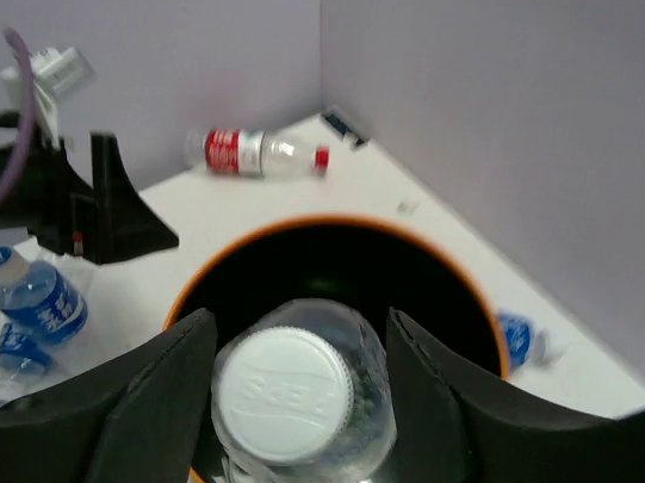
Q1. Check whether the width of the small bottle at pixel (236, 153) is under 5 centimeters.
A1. No

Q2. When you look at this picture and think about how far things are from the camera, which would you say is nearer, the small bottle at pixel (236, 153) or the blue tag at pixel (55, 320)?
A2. blue tag

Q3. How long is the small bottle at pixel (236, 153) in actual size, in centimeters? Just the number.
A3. 22.5

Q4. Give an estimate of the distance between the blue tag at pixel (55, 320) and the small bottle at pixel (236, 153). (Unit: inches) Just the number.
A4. 14.6

